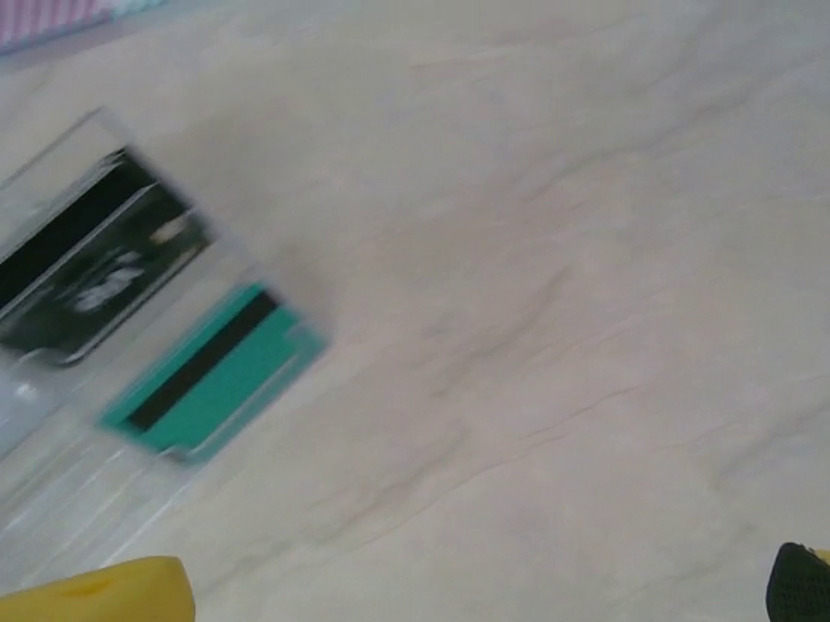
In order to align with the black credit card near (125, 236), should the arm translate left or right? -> left
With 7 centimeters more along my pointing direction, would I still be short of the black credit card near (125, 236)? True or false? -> true
